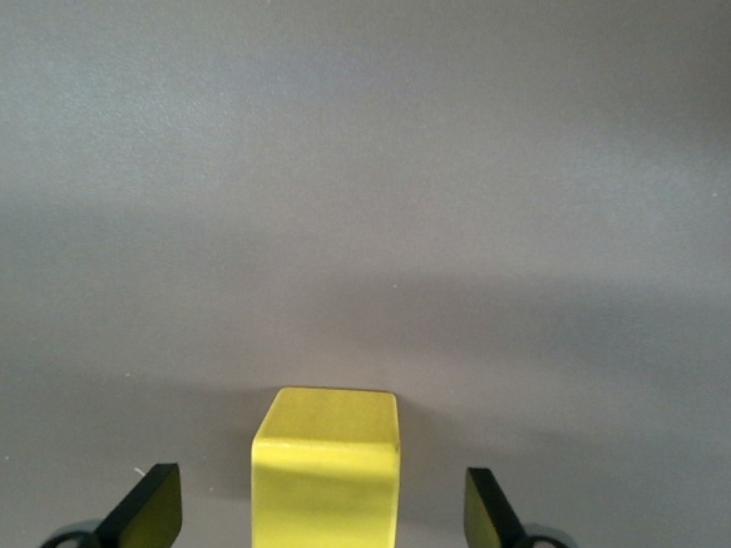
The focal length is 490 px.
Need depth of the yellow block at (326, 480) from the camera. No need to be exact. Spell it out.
one hundred fifty-nine millimetres
